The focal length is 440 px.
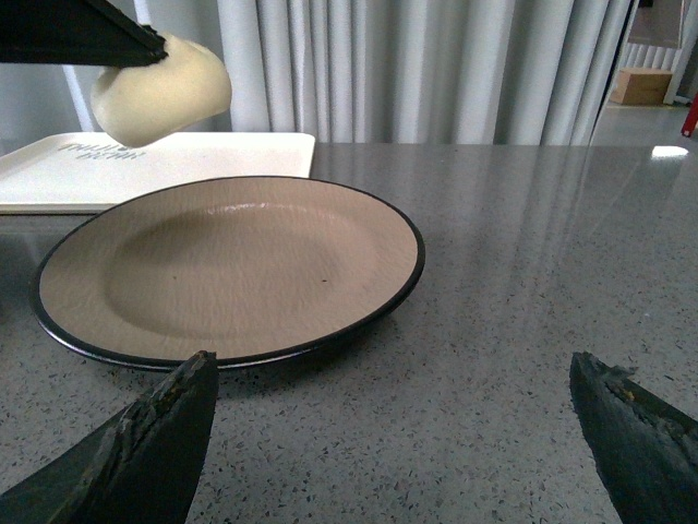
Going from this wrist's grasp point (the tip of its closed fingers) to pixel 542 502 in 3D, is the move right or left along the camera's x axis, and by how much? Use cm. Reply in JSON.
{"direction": "right", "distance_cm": 7.1}

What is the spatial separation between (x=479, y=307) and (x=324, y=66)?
45.3cm

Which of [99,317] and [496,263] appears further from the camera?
[496,263]

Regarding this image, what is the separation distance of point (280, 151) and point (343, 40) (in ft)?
0.555

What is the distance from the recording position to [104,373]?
235mm

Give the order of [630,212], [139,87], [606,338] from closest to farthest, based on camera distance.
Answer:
[139,87] < [606,338] < [630,212]

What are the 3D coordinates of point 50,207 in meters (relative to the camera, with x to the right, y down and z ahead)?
(-0.291, -0.058, 0.419)

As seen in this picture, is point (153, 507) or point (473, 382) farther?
point (473, 382)

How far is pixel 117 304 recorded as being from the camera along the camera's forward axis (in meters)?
0.236

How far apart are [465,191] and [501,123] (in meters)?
0.257

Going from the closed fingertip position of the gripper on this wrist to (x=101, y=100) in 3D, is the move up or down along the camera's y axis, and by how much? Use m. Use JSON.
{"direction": "up", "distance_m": 0.102}

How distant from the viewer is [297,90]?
24.45 inches

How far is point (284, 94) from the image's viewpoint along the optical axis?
0.623 m

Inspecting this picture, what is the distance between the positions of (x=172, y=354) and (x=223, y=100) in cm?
13.3

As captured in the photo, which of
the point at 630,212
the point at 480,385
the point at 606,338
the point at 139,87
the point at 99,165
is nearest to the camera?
the point at 139,87

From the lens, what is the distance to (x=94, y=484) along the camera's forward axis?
0.061 meters

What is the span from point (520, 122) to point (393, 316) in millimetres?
512

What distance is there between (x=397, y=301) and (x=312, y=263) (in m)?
0.094

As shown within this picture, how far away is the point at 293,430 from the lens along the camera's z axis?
0.670ft

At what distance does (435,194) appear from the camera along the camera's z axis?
18.92 inches

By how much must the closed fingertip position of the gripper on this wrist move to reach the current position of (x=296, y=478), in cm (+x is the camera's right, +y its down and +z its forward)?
(-3.0, 6.7, 8.3)

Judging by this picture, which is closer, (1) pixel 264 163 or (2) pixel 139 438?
(2) pixel 139 438

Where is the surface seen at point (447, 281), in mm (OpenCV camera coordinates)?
(73, 10, 324)

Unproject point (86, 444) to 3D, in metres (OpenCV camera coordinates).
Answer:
(-0.042, 0.028, 0.068)

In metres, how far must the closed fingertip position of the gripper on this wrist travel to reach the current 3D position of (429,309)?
0.196

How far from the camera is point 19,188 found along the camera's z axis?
0.479 meters

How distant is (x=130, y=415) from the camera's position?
75 mm
